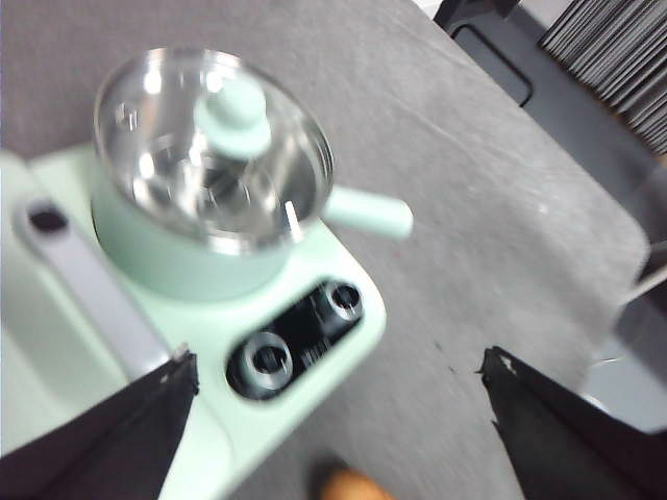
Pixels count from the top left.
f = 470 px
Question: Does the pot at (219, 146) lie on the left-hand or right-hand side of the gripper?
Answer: left

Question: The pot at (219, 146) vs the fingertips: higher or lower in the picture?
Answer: higher

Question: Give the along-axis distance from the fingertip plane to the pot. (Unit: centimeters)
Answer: about 19.0 centimetres

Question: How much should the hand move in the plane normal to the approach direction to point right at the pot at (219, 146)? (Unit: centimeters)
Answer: 7.6 centimetres to the left, 2.9 centimetres up

